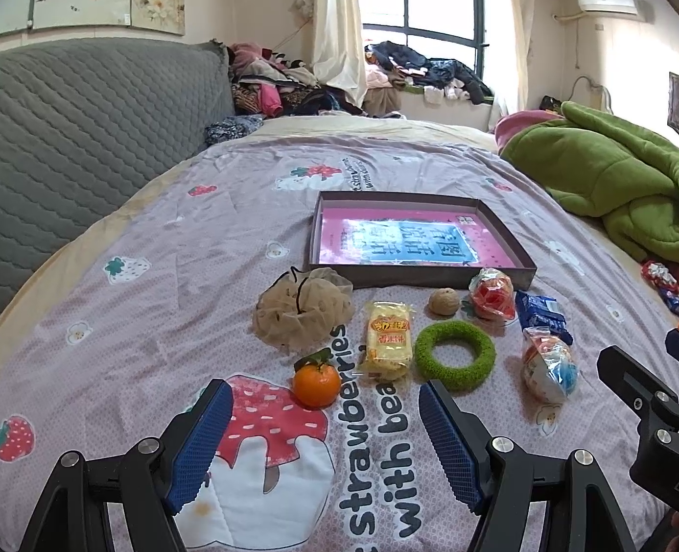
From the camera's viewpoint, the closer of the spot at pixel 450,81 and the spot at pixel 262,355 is the spot at pixel 262,355.
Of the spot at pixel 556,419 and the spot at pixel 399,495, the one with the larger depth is the spot at pixel 556,419.
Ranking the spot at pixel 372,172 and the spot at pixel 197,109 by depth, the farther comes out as the spot at pixel 197,109.
